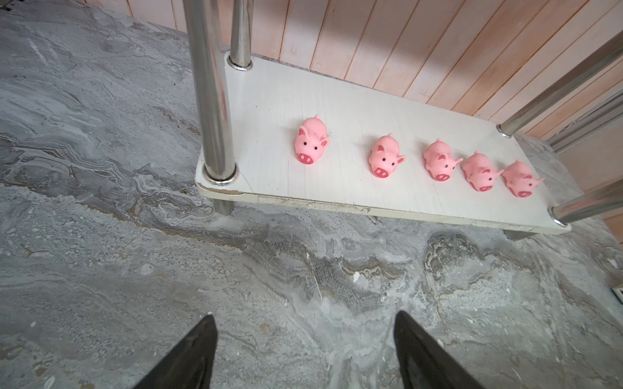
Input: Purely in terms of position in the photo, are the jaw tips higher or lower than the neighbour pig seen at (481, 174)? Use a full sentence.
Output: In the photo, the jaw tips appear lower than the neighbour pig seen at (481, 174).
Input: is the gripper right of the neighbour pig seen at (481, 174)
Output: No
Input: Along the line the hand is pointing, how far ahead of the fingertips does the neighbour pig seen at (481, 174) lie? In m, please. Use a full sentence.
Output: Only counting the approach direction, the neighbour pig seen at (481, 174) is forward of the fingertip plane by 0.193 meters.
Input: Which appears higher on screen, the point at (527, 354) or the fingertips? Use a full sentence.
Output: The fingertips are higher in the picture.
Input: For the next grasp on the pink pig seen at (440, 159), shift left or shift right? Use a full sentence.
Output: The pink pig seen at (440, 159) lies to the gripper's right.
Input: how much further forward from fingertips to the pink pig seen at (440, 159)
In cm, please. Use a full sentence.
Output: The approach depth from the fingertips to the pink pig seen at (440, 159) is about 18.8 centimeters.
